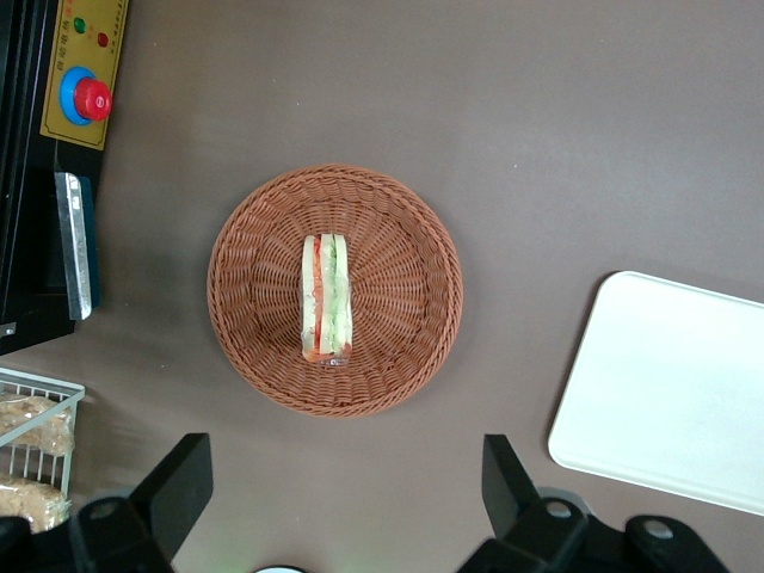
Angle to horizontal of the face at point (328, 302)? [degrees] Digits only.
40

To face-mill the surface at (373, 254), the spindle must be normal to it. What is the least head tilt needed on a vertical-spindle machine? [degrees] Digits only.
1

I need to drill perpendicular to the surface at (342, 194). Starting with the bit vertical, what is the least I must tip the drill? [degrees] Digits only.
40

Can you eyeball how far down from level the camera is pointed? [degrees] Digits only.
80

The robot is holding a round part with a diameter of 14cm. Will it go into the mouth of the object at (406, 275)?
yes

